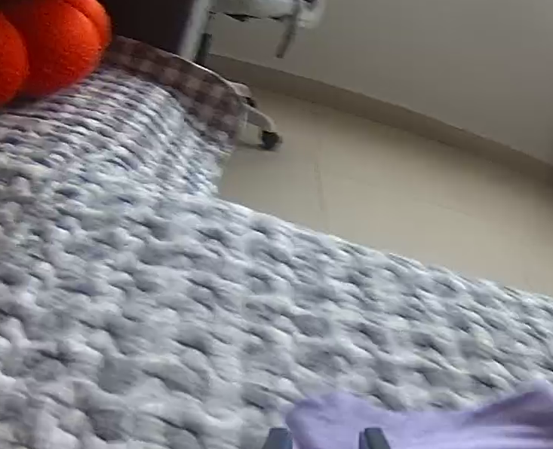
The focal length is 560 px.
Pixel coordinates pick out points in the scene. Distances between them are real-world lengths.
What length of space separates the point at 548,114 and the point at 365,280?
232.0 centimetres

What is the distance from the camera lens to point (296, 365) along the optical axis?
0.285 m

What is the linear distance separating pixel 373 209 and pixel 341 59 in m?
0.945

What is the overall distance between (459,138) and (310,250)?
7.110 feet

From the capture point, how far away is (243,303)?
311mm

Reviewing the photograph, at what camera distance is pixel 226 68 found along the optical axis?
2.223m

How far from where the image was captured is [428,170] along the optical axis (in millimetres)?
2027

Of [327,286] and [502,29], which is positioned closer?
[327,286]

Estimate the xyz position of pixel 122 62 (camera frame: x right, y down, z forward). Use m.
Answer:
(-0.206, -0.219, 0.715)

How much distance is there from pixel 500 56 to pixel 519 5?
9.77 inches

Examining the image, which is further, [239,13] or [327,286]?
[239,13]

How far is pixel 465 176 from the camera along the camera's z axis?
6.945 ft

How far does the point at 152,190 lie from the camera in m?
0.393

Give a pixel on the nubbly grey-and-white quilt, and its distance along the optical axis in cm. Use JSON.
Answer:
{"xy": [43, 320], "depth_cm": 25.6}

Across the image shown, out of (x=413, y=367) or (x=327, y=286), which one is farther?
(x=327, y=286)

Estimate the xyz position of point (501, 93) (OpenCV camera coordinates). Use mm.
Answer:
(961, -600, 2285)

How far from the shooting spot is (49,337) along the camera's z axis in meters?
0.247

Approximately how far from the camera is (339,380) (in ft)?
0.926
